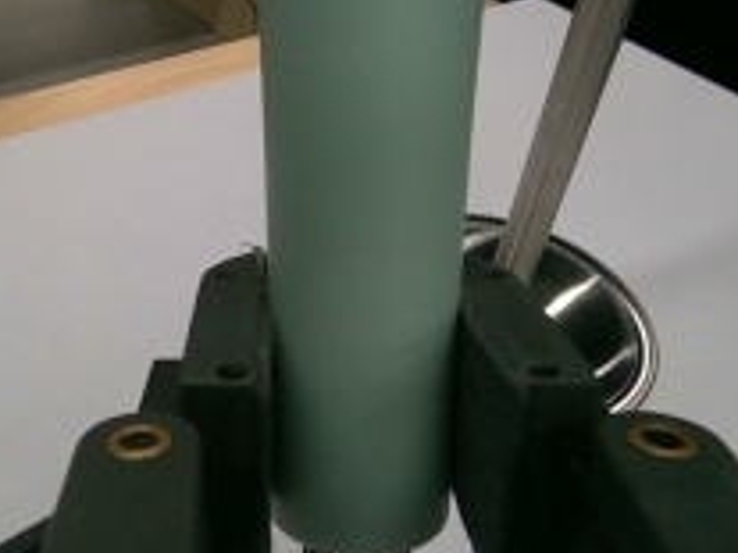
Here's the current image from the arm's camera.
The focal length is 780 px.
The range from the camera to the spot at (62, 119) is 0.481 meters.
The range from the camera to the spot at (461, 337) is 0.094 meters.
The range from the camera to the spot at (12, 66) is 1.681 meters.
